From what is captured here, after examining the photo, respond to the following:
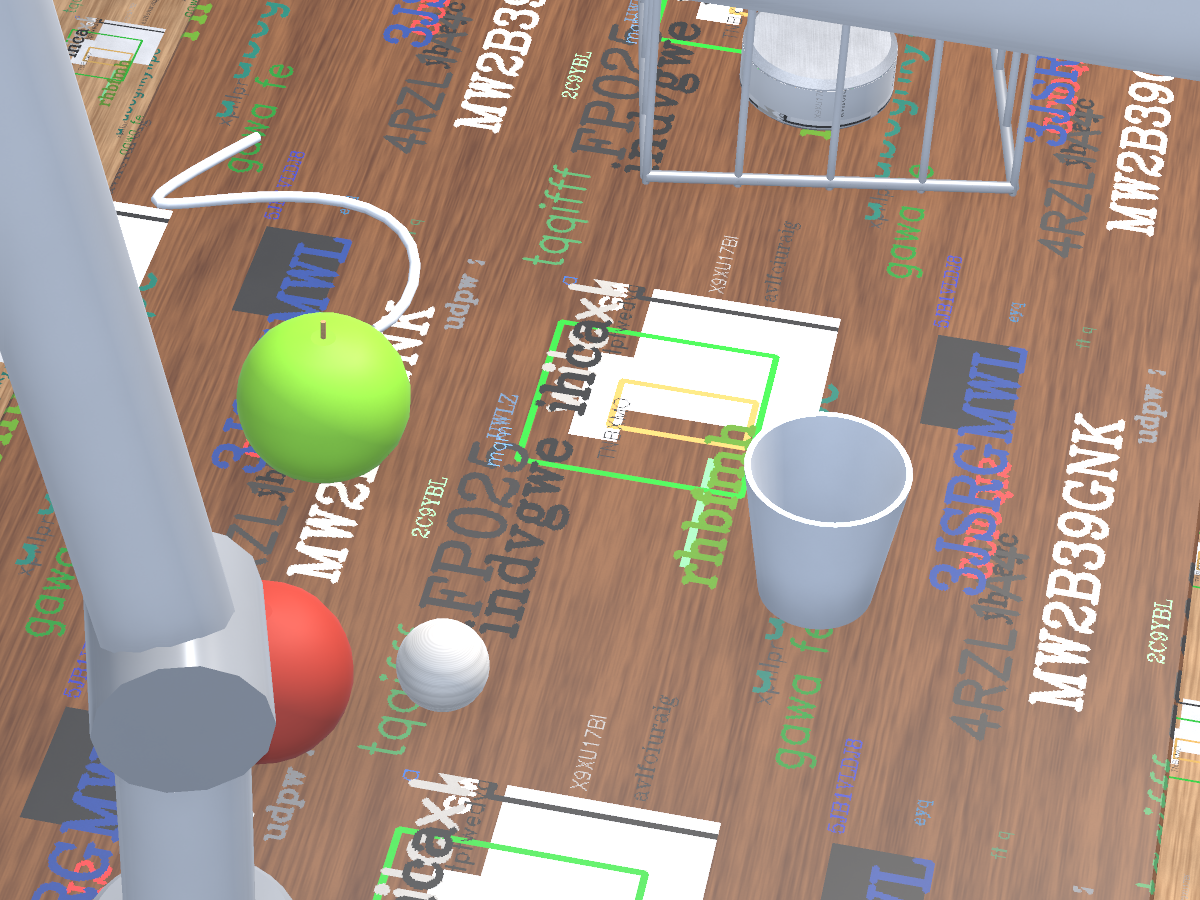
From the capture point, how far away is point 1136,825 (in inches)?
68.88

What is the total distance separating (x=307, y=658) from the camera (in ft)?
5.613

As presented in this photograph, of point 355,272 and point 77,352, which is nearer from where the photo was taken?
point 77,352

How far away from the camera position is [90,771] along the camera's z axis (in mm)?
1747

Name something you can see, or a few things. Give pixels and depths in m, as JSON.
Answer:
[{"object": "ball", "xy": [442, 665], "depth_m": 1.754}]

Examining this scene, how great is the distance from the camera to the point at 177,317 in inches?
77.85

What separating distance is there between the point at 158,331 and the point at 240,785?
0.462 m

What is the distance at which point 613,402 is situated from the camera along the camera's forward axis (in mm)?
1944

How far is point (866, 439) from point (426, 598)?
221 millimetres

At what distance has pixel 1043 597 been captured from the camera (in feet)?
6.084

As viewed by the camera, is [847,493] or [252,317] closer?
[847,493]

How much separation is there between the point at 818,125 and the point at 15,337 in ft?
2.663

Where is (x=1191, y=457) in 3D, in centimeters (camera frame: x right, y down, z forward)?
(29.5, 0.4, 193.2)

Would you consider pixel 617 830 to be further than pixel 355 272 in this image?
No

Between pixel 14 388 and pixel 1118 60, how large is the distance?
415mm

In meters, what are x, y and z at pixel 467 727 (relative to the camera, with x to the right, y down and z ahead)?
(-0.061, 0.127, 1.776)

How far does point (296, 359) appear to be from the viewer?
6.051 ft

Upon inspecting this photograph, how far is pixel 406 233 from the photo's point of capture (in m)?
2.025
